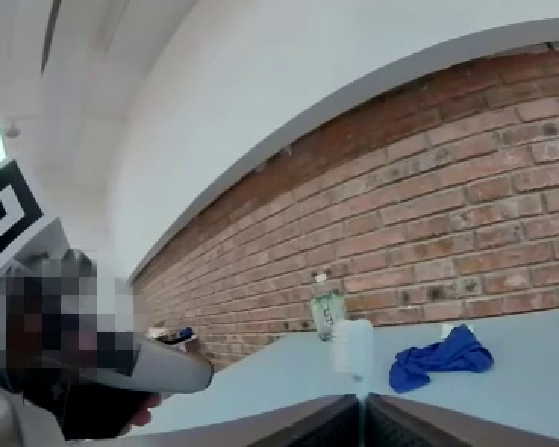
nearer item, the toothbrush at (350, 344) vs the spot at pixel (449, 117): The toothbrush at (350, 344).
depth of the spot at pixel (320, 111): 683 millimetres.
nearer to lens (the spot at pixel (311, 367) / the spot at pixel (287, 182)): The spot at pixel (311, 367).
the spot at pixel (417, 220) distance from lens: 551 millimetres.
the spot at pixel (229, 112) depth (from camera): 966 millimetres.
dist the toothbrush at (350, 344) to the spot at pixel (320, 111): 715 millimetres.
the spot at pixel (417, 220)–the spot at pixel (311, 367) distance: 483 millimetres.
